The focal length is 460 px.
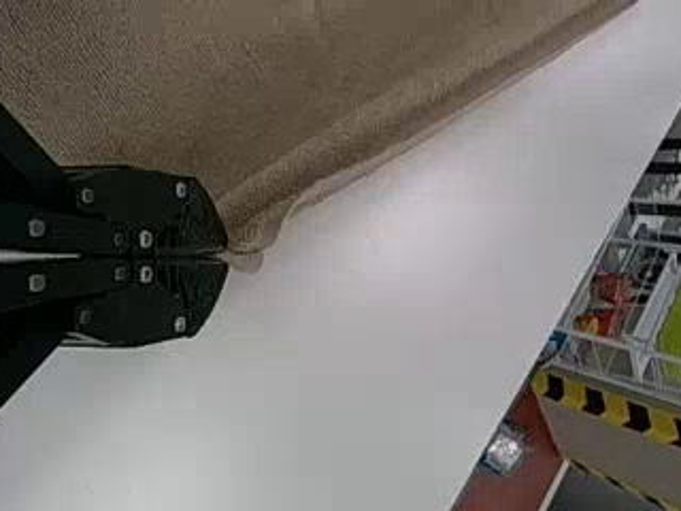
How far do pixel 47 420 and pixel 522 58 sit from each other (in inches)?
17.70

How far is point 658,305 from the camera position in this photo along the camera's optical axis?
1881mm

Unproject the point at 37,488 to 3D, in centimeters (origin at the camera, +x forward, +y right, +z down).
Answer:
(24.3, -15.0, 11.6)

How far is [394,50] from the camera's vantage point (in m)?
0.33

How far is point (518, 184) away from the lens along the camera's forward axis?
479 millimetres

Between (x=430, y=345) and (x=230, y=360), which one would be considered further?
(x=430, y=345)

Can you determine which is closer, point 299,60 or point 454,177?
point 299,60

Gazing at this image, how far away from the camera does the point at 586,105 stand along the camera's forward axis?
0.55 m

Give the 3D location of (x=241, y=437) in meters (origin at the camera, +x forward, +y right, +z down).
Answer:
(0.312, -0.065, 0.120)

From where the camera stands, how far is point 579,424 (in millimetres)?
2215

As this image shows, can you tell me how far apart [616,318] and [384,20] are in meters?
1.66

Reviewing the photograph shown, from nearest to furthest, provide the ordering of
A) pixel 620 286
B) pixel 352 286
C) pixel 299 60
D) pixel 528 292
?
1. pixel 299 60
2. pixel 352 286
3. pixel 528 292
4. pixel 620 286

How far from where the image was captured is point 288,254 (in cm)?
31.4

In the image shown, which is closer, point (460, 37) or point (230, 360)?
point (230, 360)

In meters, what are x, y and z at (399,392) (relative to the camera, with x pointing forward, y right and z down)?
(0.404, 0.052, 0.121)

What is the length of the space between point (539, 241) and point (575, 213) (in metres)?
0.09

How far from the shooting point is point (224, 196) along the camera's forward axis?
0.27 meters

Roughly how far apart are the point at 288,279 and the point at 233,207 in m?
0.07

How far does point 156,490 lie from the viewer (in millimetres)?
281

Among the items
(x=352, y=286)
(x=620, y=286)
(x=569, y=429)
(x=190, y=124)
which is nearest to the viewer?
(x=190, y=124)

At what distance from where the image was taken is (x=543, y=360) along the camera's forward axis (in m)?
1.68

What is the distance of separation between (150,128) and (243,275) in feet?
0.33

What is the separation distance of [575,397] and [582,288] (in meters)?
0.79
